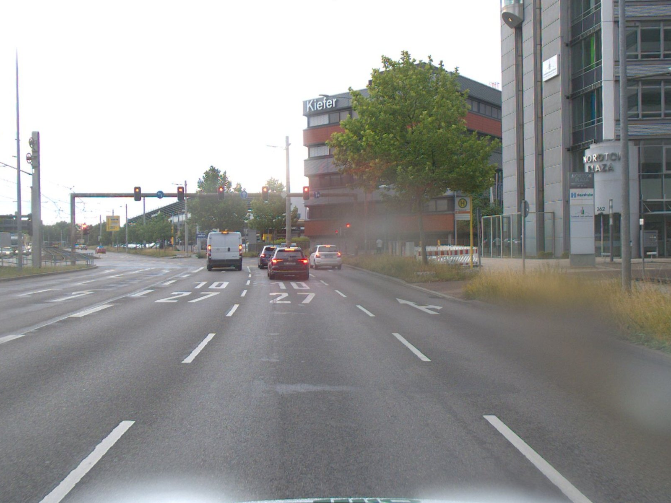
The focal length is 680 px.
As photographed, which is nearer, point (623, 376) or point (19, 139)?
point (623, 376)

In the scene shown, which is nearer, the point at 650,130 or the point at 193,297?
the point at 193,297

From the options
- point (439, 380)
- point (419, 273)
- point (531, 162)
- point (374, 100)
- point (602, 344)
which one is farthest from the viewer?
point (531, 162)

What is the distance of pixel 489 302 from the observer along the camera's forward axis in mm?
17910

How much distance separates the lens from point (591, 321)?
12.6m

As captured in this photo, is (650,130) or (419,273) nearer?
(419,273)

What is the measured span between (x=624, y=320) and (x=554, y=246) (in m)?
36.2

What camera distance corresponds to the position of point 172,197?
5284cm

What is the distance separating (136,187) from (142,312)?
38752 mm

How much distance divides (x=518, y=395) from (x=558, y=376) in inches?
52.7

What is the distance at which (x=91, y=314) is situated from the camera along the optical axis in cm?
1496

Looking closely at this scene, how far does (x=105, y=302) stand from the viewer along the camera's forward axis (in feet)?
58.9

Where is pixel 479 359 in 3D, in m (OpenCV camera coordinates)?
(2.01, 1.43, 9.43)

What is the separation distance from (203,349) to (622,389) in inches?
226

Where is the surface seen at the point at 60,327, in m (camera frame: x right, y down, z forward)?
(-5.07, 1.34, 12.46)

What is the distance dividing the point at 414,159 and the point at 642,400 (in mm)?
23730

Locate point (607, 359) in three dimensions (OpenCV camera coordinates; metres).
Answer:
(3.78, 1.44, 9.45)

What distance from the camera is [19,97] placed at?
32.1 m

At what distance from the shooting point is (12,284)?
26167 millimetres

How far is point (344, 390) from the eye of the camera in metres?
7.36

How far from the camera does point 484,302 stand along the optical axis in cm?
1810

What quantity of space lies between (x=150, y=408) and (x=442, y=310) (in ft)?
37.0

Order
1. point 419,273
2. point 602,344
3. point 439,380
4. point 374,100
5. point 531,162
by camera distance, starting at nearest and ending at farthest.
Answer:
point 439,380
point 602,344
point 419,273
point 374,100
point 531,162
